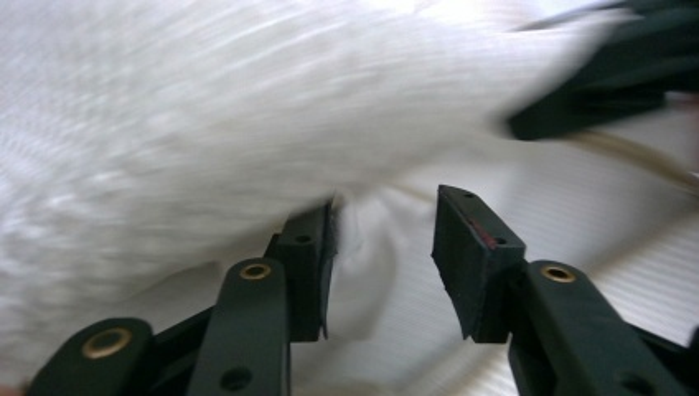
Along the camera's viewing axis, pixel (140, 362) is 5.1 cm out.
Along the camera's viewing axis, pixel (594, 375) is 4.7 cm out.
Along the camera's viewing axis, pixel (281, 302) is 6.0 cm out.
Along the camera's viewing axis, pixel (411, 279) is 13.5 cm out.
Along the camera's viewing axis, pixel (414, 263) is 13.9 cm out.
